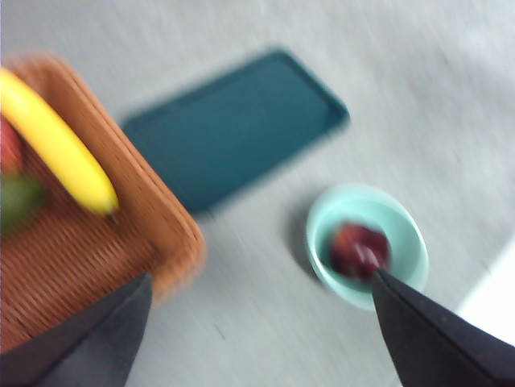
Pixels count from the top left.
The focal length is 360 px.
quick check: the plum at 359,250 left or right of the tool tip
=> right
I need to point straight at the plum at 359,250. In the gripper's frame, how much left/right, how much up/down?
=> right: 9.3 cm; down: 10.7 cm
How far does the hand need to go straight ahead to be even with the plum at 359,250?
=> 21.3 cm
